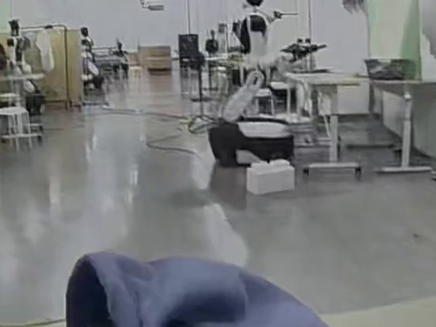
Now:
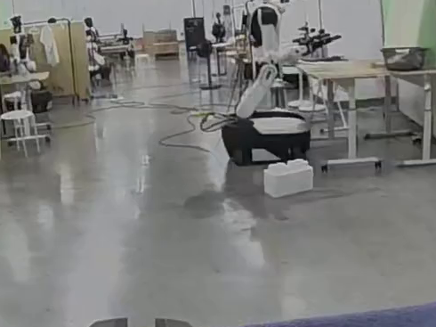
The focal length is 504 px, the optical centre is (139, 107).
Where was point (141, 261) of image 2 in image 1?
[125, 244]
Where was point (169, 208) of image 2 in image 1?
[154, 200]
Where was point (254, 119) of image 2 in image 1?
[240, 123]
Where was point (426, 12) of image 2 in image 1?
[409, 26]
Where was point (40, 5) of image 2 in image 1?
[38, 13]
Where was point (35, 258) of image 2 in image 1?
[23, 239]
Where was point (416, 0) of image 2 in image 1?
[400, 14]
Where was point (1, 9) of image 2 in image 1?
out of view
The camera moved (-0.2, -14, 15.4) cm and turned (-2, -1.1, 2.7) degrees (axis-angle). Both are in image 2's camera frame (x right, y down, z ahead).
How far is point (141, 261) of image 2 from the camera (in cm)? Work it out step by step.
Match in image 1: (125, 244)
Lens distortion: too large to triangulate
Depth ≈ 248.0 cm
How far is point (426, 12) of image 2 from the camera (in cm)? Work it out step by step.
Match in image 1: (409, 26)
Lens distortion: too large to triangulate
Depth ≈ 322.5 cm
